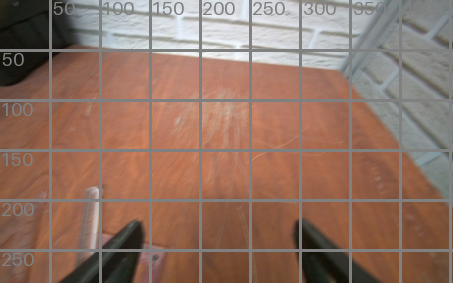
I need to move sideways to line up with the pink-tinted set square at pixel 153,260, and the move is 5.7 cm left.
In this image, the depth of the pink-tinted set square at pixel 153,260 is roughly 13.4 cm.
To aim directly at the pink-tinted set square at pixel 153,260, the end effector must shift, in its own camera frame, down.
